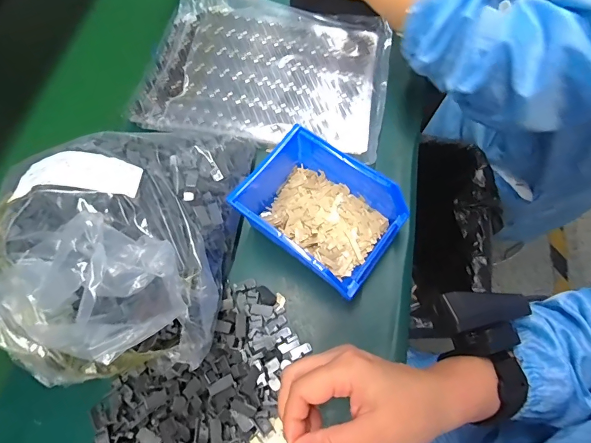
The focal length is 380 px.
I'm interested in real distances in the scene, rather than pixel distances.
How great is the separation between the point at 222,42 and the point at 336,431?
45.9 centimetres

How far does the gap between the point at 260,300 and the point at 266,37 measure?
0.342 m

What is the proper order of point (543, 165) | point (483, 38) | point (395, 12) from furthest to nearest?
point (543, 165), point (395, 12), point (483, 38)

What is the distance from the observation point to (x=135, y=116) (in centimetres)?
45.4

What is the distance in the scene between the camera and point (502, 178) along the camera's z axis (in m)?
0.623

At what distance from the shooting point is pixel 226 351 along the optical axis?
0.351 m

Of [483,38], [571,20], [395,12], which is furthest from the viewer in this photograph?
[395,12]

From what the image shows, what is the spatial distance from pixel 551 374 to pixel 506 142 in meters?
0.418

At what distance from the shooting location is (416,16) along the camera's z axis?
0.358 meters

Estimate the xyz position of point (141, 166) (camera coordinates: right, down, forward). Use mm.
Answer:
(-150, -55, 374)

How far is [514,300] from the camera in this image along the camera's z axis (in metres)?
0.290

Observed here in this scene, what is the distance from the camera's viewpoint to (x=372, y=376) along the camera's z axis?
0.244 meters

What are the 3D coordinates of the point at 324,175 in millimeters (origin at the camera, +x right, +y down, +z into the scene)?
(31, -50, 402)

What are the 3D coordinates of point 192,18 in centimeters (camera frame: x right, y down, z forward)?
(-14.0, -27.9, 51.0)

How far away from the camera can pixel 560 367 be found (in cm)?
27.3

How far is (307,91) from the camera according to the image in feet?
1.497

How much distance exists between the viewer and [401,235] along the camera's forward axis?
1.275ft

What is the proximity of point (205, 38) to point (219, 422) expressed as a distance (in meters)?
0.444

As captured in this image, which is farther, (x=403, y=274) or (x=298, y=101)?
(x=298, y=101)

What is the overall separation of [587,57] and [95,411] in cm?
50.9

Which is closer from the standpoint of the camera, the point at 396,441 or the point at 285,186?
the point at 396,441

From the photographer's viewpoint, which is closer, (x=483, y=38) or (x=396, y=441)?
(x=396, y=441)

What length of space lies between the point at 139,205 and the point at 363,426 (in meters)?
0.239
